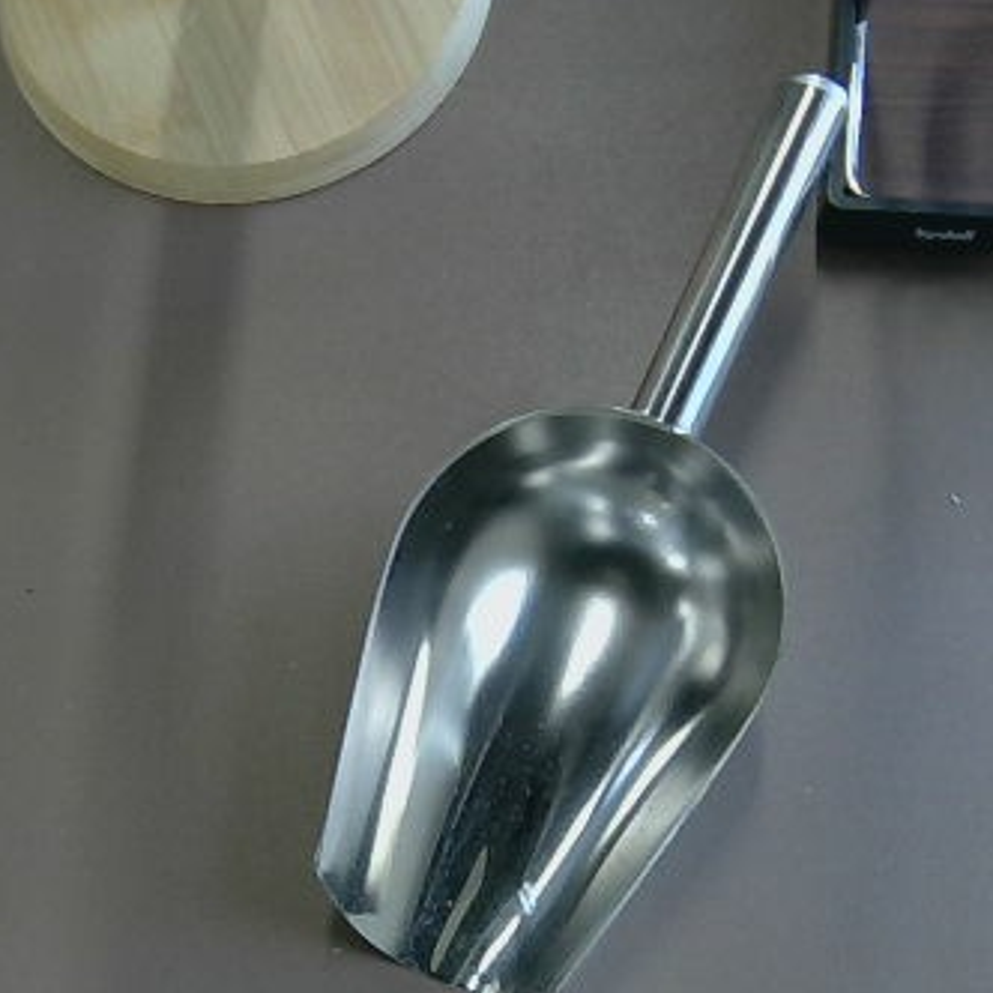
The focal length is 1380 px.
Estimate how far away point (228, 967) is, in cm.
36.2
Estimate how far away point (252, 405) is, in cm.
39.4
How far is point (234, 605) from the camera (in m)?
0.382
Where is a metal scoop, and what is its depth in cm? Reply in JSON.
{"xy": [566, 725], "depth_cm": 34.4}
